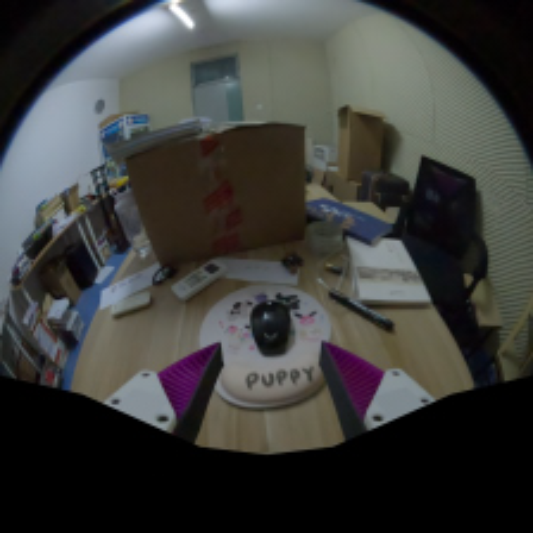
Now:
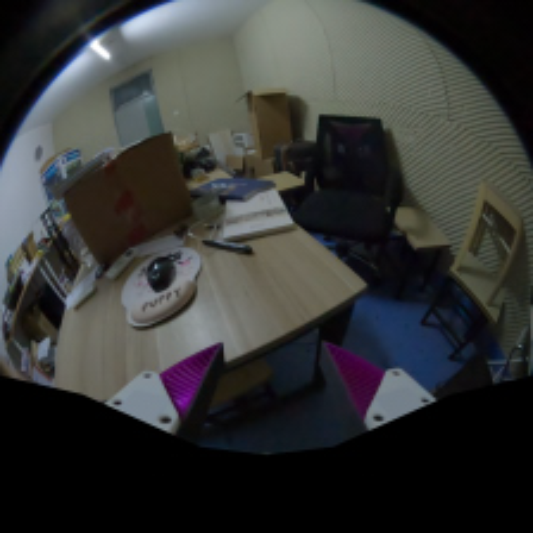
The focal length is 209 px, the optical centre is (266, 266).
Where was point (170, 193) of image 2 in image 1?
[284, 206]
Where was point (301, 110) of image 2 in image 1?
[393, 141]
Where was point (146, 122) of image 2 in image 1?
[226, 108]
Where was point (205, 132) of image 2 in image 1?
hidden
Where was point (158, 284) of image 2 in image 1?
[271, 345]
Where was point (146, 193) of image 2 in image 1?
[254, 197]
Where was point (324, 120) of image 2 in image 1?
[426, 162]
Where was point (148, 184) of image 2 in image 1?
[261, 185]
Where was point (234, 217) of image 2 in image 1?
[367, 270]
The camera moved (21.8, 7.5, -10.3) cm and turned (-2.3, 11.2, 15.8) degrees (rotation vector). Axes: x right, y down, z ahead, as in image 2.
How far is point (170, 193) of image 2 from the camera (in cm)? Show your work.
Same point in image 1: (284, 206)
Lens distortion: too large to triangulate
Depth ≈ 60.3 cm
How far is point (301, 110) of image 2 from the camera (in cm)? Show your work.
Same point in image 1: (393, 141)
Lens distortion: too large to triangulate
Depth ≈ 180.3 cm
